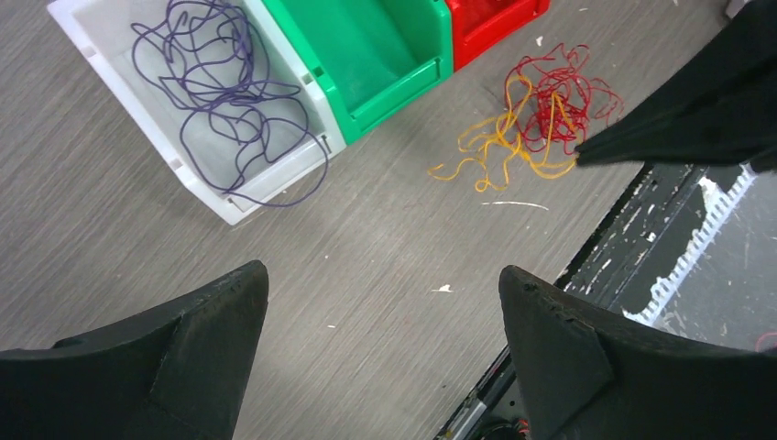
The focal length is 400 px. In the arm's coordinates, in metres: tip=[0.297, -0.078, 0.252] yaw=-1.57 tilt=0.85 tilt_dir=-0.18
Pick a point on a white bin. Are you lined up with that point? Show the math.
White bin: at (95, 20)
Spot straight below the gripper: (335, 231)
Offset right in the picture ≈ -0.170 m
Offset up in the picture ≈ 0.152 m
Picture right, in the arm's axes = (cos(yaw), sin(yaw)) = (cos(-1.57), sin(-1.57)) = (0.001, -1.000)
Picture up, in the arm's axes = (-sin(yaw), cos(yaw)) = (1.000, 0.001)
Move = offset right × picture right + offset up × picture up = -0.170 × (0.001, -1.000) + 0.152 × (1.000, 0.001) = (0.152, 0.170) m
New position = tip + move = (0.297, -0.078) + (0.152, 0.170) = (0.449, 0.092) m
Distance to move = √(0.152² + 0.170²) = 0.228 m
Lined up (within 0.02 m)? 0.228 ≥ 0.02, so no
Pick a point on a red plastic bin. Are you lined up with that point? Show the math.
Red plastic bin: at (486, 18)
Spot straight below the gripper: (335, 231)
Offset right in the picture ≈ 0.148 m
Offset up in the picture ≈ 0.211 m
Picture right, in the arm's axes = (cos(yaw), sin(yaw)) = (cos(-1.57), sin(-1.57)) = (0.001, -1.000)
Picture up, in the arm's axes = (-sin(yaw), cos(yaw)) = (1.000, 0.001)
Move = offset right × picture right + offset up × picture up = 0.148 × (0.001, -1.000) + 0.211 × (1.000, 0.001) = (0.211, -0.148) m
New position = tip + move = (0.297, -0.078) + (0.211, -0.148) = (0.508, -0.226) m
Distance to move = √(0.211² + (-0.148)²) = 0.258 m
Lined up (within 0.02 m)? 0.258 ≥ 0.02, so no
